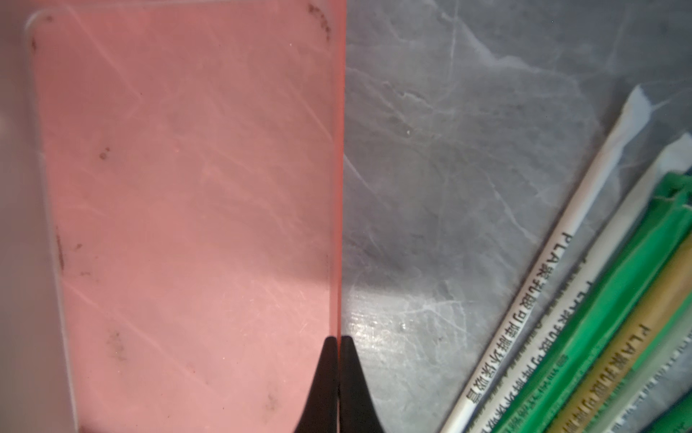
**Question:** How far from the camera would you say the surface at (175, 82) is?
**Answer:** 122 millimetres

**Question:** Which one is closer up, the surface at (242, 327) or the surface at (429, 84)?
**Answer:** the surface at (429, 84)

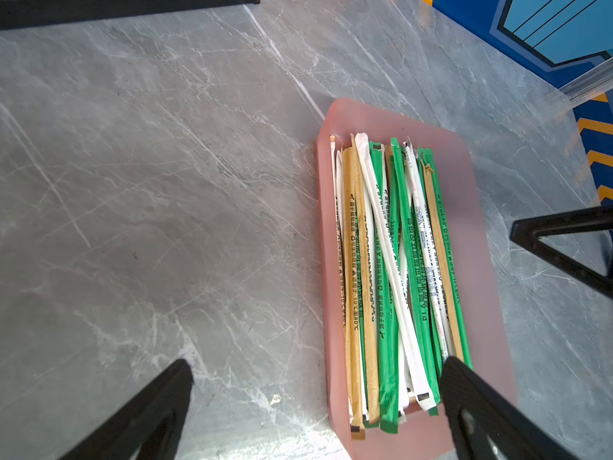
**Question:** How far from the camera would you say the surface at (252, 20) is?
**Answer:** 259 millimetres

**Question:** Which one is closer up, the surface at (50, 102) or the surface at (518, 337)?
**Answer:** the surface at (50, 102)

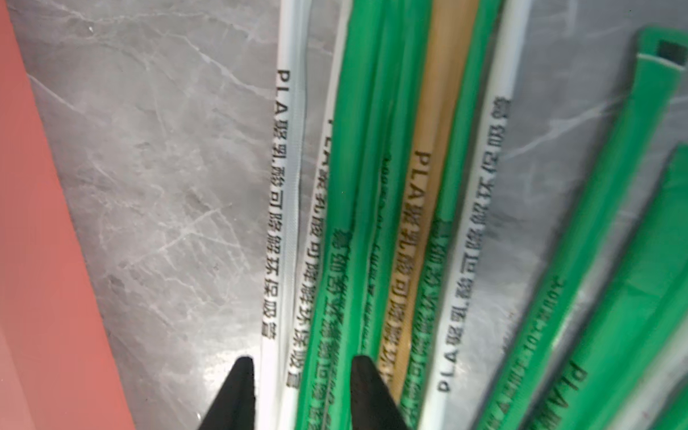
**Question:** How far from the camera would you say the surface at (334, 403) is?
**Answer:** 151 millimetres

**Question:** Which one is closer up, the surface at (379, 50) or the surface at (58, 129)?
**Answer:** the surface at (379, 50)

